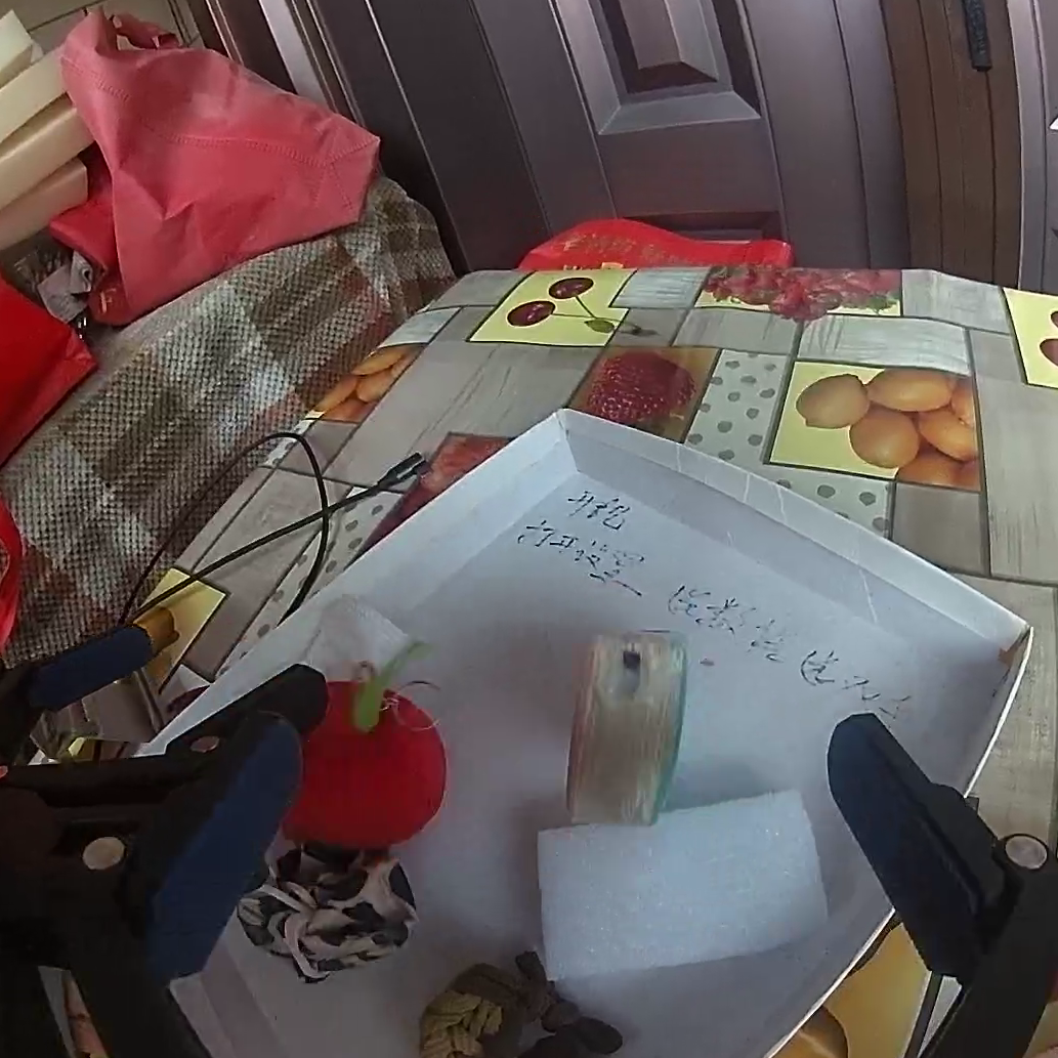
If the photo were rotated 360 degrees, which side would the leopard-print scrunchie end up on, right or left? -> left
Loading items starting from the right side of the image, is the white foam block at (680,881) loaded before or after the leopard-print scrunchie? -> before
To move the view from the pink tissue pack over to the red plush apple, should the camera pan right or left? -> left
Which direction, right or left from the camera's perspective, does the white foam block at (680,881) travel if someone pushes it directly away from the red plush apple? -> right
